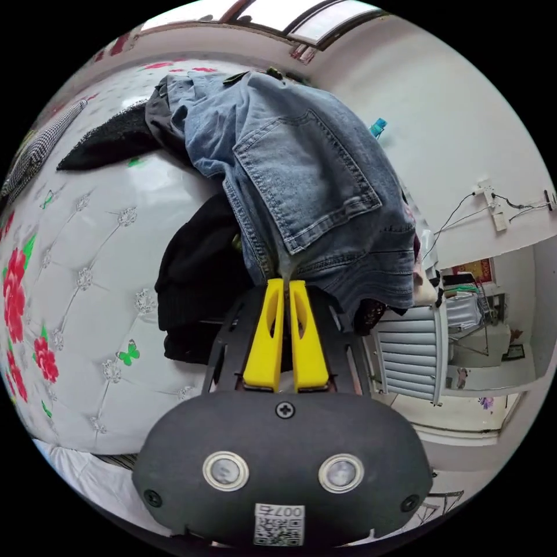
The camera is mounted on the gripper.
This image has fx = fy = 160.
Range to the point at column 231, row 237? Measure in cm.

19.5

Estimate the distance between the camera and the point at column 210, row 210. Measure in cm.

19.6

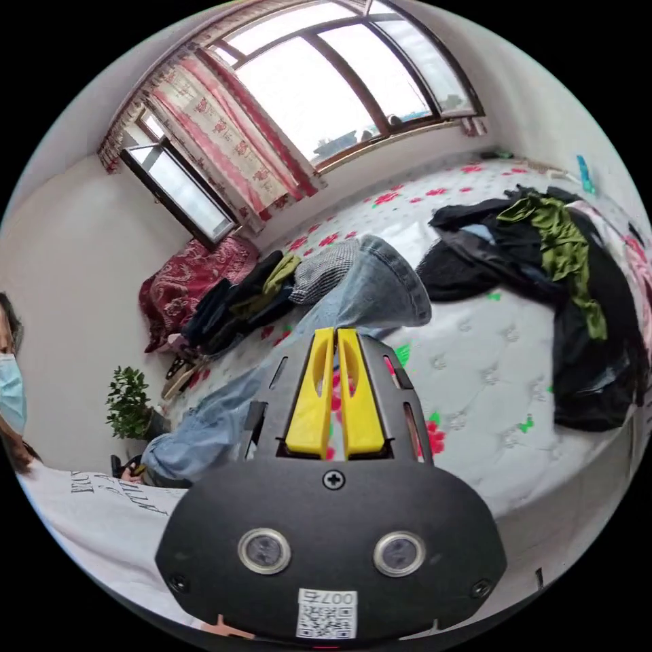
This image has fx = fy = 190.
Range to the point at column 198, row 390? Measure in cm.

88.8

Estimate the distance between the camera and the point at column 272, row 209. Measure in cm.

147.7

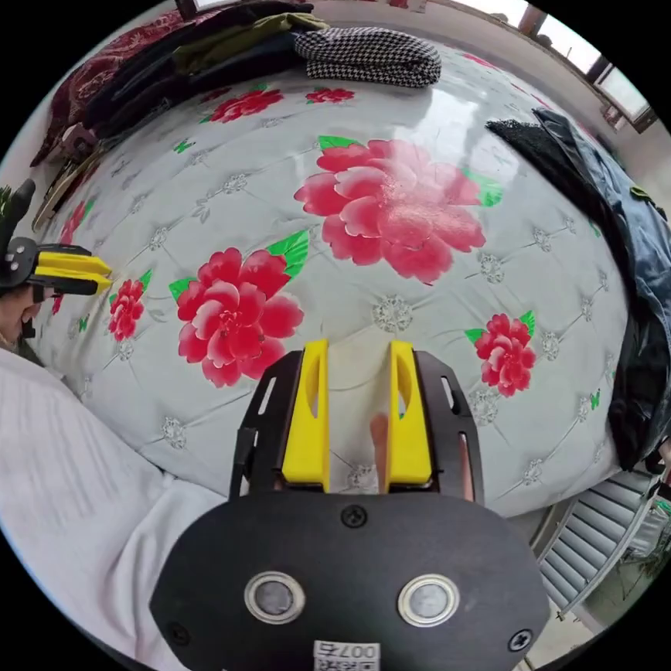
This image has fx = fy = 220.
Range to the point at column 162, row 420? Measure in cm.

16.3

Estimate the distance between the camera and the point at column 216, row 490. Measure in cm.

15.0

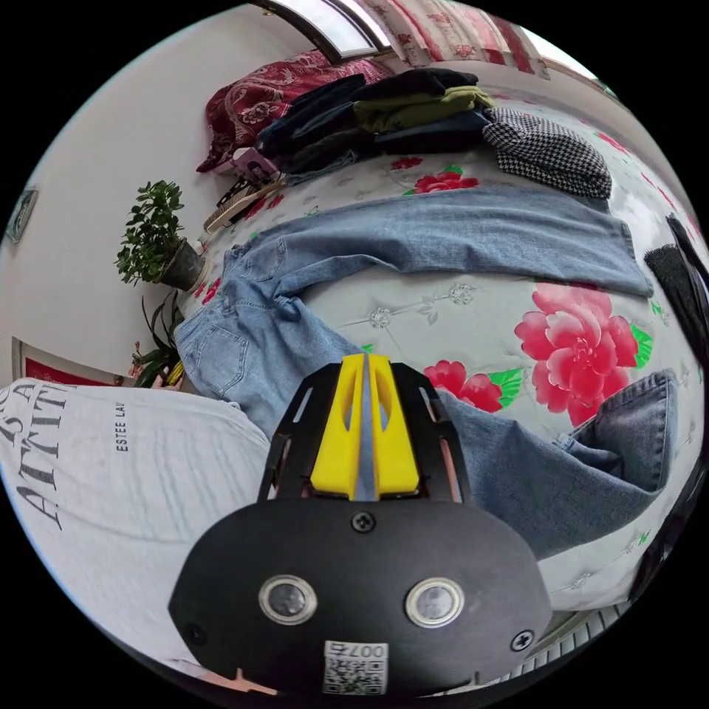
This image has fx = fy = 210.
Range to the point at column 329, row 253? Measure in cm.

35.6

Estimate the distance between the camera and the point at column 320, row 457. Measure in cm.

6.7

